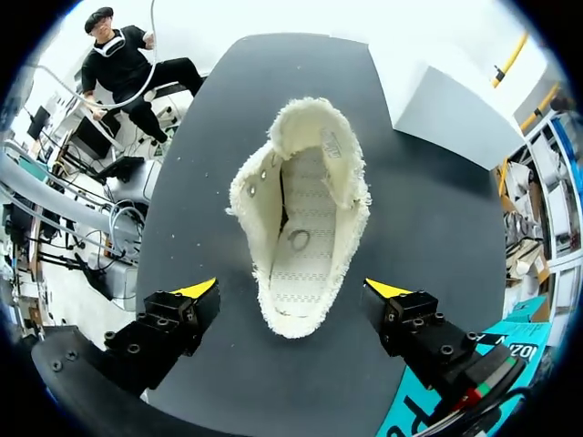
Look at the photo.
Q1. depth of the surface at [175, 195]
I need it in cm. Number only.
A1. 23.4

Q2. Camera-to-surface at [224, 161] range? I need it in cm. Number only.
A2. 24.7

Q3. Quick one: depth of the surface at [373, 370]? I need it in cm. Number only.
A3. 16.7

